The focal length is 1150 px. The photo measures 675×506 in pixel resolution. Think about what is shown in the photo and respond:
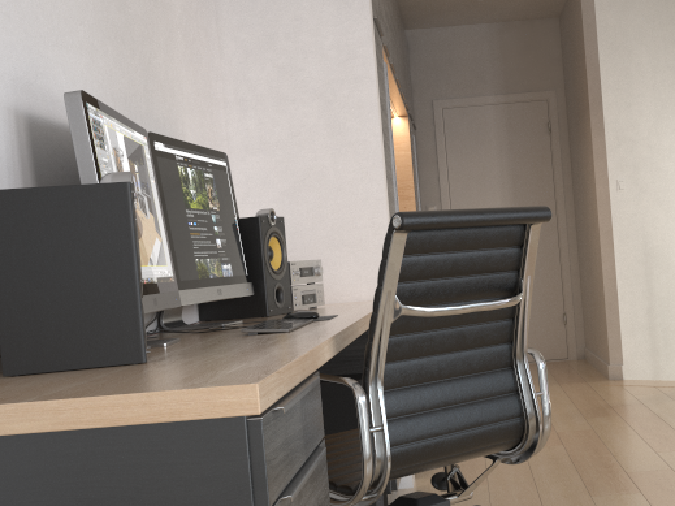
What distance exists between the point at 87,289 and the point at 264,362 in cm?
40

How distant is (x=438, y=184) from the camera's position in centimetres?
908

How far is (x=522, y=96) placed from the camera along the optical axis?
29.5 ft

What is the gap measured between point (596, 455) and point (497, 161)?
14.9ft

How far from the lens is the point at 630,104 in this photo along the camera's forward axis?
7562mm

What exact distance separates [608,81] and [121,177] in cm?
576

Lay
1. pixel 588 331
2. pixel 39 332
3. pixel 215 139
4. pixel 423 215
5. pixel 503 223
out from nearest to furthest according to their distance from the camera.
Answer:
pixel 39 332, pixel 423 215, pixel 503 223, pixel 215 139, pixel 588 331

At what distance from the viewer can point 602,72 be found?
7.40m

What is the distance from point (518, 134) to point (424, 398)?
22.2ft

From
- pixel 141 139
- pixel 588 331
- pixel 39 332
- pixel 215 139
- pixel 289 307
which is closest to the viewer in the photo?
pixel 39 332

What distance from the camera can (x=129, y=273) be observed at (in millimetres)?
2105

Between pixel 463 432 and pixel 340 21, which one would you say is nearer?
pixel 463 432

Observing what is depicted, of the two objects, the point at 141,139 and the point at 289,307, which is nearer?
the point at 141,139

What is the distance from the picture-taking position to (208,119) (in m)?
4.29

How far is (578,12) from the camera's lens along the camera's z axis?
7682 millimetres

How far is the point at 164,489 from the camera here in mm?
1553

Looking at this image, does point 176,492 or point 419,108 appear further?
point 419,108

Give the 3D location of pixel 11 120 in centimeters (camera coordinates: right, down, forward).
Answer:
(-65, -26, 240)

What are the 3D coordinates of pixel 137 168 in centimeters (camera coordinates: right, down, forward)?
(-47, -20, 279)

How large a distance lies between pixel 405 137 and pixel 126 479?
21.2ft

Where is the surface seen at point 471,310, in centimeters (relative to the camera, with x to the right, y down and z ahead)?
(29, 12, 245)

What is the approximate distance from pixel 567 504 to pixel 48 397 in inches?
106

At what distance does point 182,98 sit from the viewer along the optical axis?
12.8 feet
